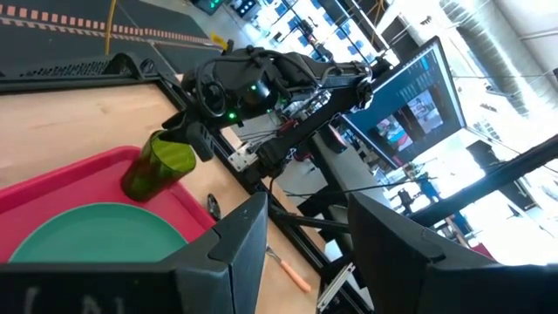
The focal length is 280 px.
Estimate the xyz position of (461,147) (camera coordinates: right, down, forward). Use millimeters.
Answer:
(2875, -185, 4457)

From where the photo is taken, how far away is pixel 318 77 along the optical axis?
458 millimetres

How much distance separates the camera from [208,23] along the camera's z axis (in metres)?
3.885

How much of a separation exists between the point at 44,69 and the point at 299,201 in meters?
0.889

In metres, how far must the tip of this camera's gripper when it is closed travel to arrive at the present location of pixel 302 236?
0.752

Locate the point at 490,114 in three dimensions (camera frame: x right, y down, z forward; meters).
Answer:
(2.990, -0.640, 3.988)

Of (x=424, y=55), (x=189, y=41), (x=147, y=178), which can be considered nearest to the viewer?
(x=147, y=178)

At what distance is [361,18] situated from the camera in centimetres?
451.5

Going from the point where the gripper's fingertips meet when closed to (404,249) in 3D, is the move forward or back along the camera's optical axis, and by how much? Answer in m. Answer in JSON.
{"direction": "back", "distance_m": 0.044}

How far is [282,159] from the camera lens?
2.463ft

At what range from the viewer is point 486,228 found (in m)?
4.339

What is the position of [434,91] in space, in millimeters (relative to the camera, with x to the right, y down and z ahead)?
(608, -271, 1110)

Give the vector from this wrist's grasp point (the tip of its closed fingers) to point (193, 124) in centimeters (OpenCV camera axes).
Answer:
(-14.1, -7.2, 31.4)

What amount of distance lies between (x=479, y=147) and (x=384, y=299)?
527.2 cm

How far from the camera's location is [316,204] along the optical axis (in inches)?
41.44

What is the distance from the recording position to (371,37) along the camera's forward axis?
179.67 inches

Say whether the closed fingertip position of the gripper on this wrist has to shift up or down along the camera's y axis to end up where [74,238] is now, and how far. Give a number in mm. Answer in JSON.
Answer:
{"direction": "down", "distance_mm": 82}

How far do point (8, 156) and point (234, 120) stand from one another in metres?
0.307

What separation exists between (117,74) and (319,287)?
28.91 inches

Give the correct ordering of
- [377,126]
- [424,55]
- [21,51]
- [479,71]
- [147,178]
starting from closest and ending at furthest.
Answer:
[147,178] → [424,55] → [377,126] → [21,51] → [479,71]

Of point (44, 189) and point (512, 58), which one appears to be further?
point (512, 58)

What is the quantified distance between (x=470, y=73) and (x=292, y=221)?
424.8 centimetres

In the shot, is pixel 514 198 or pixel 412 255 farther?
pixel 514 198

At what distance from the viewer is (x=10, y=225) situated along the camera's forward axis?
33.2 cm

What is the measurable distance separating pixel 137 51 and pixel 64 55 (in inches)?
25.06

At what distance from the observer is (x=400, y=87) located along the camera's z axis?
3.392ft

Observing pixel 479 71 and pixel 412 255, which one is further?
pixel 479 71
